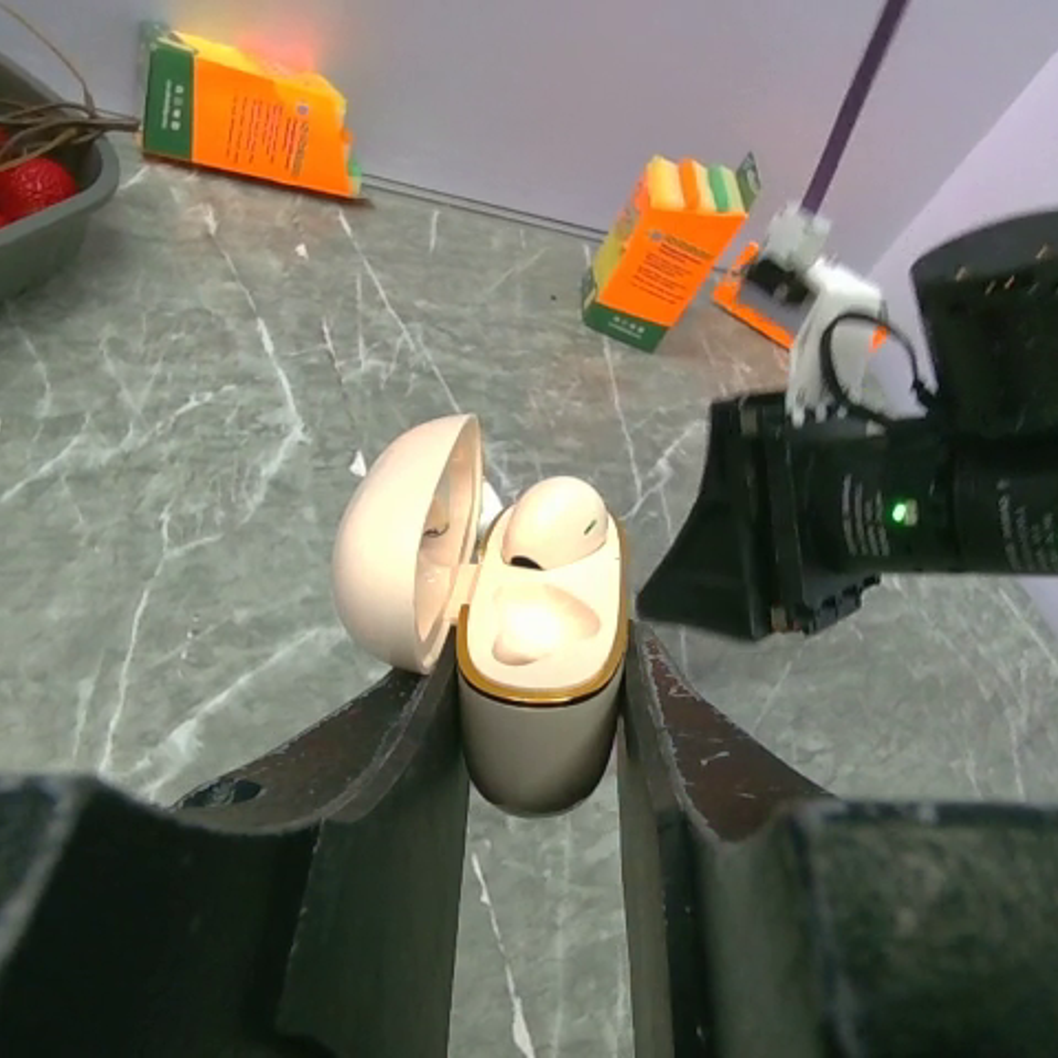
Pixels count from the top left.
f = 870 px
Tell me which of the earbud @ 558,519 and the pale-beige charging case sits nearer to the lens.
Comparing the earbud @ 558,519 with the pale-beige charging case, the nearer to the camera is the pale-beige charging case.

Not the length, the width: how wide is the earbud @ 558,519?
A grasp on the earbud @ 558,519 requires a jaw opening of about 1.6 cm.

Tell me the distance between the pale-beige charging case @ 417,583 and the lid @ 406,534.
A string stretched from the pale-beige charging case @ 417,583 to the lid @ 406,534 would measure 0.6 cm.

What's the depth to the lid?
Looking through the camera, the lid is about 10.6 cm away.

